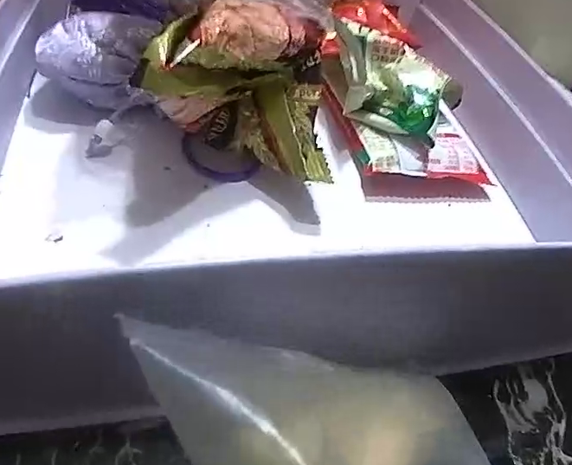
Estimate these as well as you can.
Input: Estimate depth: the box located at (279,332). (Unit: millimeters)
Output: 119 mm
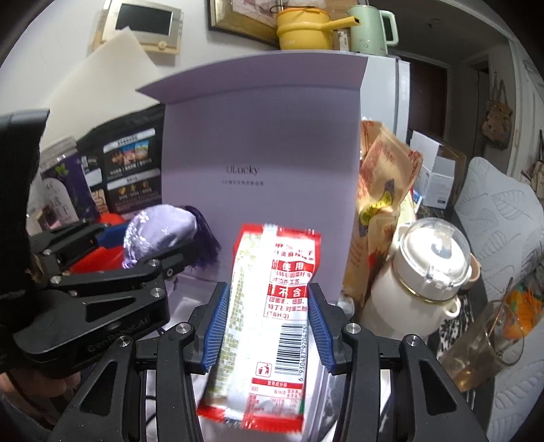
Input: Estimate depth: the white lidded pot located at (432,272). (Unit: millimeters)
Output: 124 mm
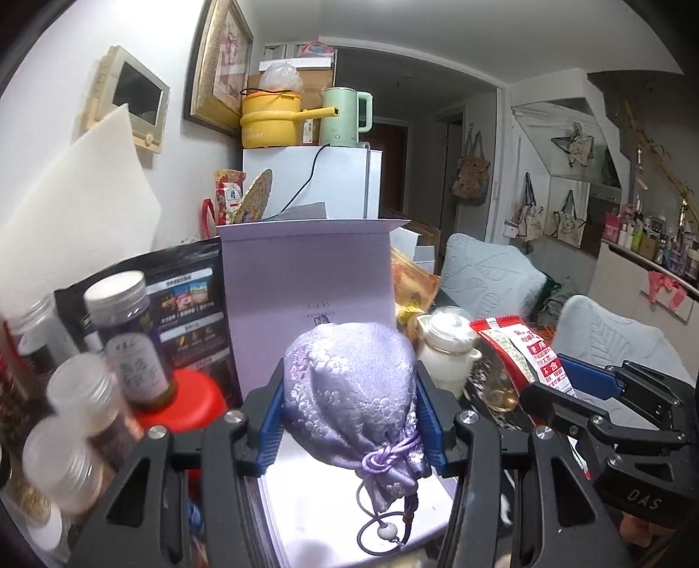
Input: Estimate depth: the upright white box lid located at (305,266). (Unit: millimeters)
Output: 328 mm
